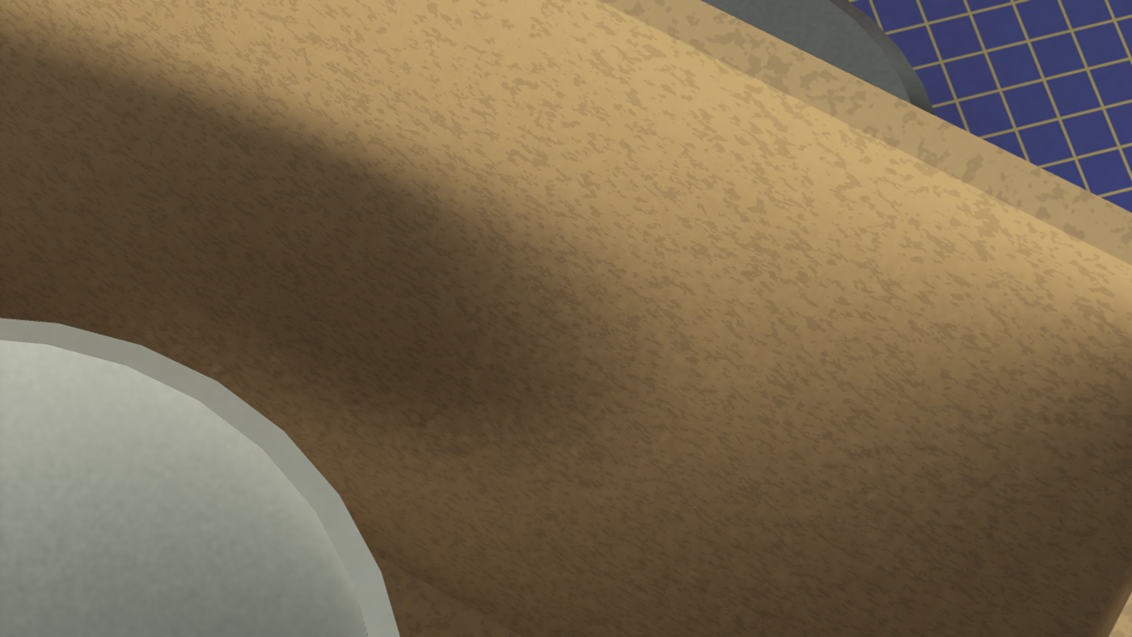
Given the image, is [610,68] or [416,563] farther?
[416,563]

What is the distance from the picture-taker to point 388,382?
0.385 m

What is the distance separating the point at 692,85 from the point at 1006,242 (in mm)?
34

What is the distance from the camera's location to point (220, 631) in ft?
1.017

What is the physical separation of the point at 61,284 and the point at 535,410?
0.341 feet

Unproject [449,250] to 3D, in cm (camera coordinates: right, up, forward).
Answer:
(-1.4, 0.8, 33.2)

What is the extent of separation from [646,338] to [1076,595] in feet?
0.196

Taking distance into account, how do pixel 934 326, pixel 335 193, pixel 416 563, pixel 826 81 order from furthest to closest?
pixel 416 563
pixel 335 193
pixel 934 326
pixel 826 81

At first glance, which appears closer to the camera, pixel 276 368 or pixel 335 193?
pixel 335 193

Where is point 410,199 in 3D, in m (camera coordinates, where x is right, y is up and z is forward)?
(-0.019, 0.014, 0.325)

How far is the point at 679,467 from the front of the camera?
0.352 m

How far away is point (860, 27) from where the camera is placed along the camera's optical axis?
1.264ft

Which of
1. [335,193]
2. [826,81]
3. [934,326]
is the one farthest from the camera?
[335,193]

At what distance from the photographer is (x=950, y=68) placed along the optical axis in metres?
0.509

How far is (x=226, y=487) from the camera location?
29.8cm

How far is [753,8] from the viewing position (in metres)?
0.387

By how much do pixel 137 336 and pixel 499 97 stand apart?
15.9 centimetres

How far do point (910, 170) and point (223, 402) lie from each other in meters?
0.081

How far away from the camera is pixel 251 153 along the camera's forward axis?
34.0 centimetres

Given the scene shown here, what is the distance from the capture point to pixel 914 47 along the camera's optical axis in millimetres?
511

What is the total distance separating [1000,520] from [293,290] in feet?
0.368

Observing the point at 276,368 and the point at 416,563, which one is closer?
the point at 276,368

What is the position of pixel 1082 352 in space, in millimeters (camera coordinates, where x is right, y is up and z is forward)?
(52, -3, 267)
